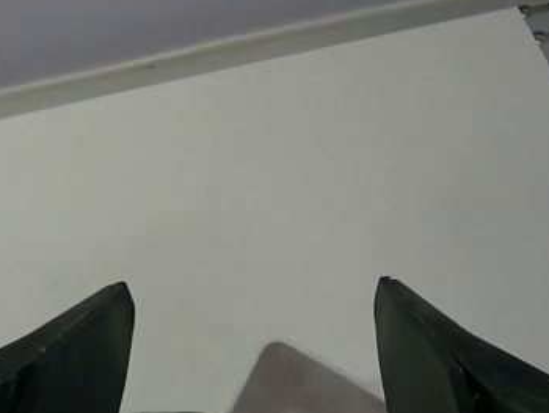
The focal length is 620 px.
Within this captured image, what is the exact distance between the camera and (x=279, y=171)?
433 mm

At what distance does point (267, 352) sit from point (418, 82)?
0.286 metres

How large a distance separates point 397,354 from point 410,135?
13.04 inches

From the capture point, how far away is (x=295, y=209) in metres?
0.418

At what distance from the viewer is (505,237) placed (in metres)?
0.398

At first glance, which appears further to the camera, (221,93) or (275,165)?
(221,93)

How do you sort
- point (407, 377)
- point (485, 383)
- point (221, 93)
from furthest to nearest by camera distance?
1. point (221, 93)
2. point (407, 377)
3. point (485, 383)

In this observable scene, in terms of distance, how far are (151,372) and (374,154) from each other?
8.16 inches

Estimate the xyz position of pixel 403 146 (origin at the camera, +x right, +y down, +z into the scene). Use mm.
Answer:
(91, -42, 435)

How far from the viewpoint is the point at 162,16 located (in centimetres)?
47.8

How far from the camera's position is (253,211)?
1.378 feet

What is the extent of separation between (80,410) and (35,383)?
23 millimetres

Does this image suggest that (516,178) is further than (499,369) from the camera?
Yes

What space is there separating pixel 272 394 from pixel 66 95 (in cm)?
32.6

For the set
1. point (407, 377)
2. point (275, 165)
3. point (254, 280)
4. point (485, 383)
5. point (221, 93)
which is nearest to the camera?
point (485, 383)

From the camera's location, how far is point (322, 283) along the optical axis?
39.3 cm

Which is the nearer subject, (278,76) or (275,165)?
(275,165)

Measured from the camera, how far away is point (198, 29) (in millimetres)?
496

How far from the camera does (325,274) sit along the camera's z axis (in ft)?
1.297

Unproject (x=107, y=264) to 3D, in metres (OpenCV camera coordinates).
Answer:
(-0.110, 0.038, 0.408)

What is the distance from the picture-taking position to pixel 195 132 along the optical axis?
45.2 centimetres

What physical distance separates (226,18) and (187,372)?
0.905ft

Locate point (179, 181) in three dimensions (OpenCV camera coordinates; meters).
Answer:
(-0.066, -0.017, 0.434)
